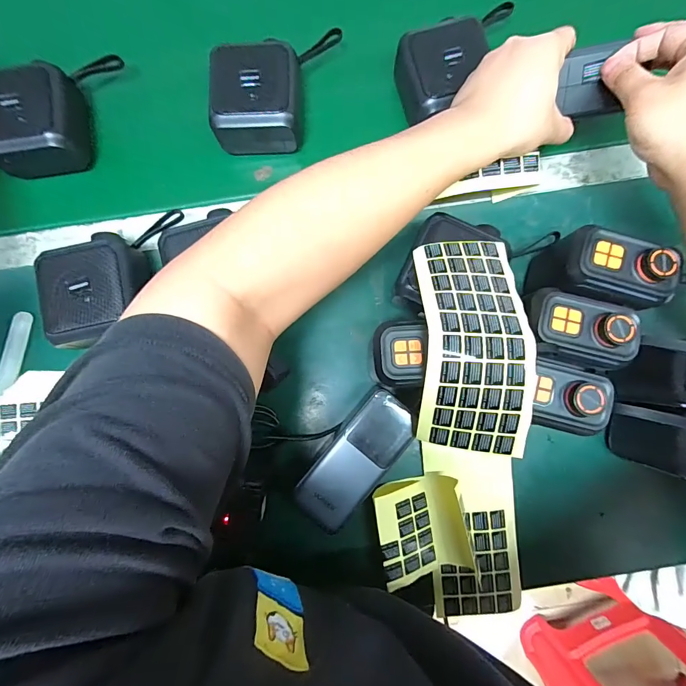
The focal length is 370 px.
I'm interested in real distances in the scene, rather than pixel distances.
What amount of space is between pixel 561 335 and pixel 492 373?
0.068m

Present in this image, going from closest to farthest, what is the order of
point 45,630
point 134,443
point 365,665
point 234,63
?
1. point 45,630
2. point 134,443
3. point 365,665
4. point 234,63

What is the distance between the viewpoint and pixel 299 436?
1.216 ft

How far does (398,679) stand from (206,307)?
23.5 centimetres

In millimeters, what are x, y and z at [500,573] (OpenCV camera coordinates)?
(153, 224, 358)

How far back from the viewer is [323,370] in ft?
1.256

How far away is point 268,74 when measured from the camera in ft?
1.172

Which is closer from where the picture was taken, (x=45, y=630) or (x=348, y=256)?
(x=45, y=630)

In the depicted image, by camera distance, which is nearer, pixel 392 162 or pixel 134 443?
pixel 134 443

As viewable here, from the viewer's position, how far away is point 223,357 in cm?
19.5

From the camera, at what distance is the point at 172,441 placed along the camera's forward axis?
161 mm

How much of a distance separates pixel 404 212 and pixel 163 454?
0.695 ft

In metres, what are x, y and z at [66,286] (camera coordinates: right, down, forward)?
(-0.249, -0.051, 0.331)

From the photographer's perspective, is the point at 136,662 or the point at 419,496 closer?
the point at 136,662

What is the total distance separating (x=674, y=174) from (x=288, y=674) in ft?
1.338

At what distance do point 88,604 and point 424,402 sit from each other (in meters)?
0.230

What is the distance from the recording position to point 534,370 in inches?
11.20

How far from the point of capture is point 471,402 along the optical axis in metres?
0.287

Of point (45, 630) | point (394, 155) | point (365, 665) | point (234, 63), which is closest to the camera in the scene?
point (45, 630)

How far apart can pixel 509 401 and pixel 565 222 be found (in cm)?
23.9

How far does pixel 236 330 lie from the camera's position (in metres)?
0.210

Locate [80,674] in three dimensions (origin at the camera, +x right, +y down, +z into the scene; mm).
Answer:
(-77, 98, 108)

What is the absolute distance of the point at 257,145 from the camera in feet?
1.249
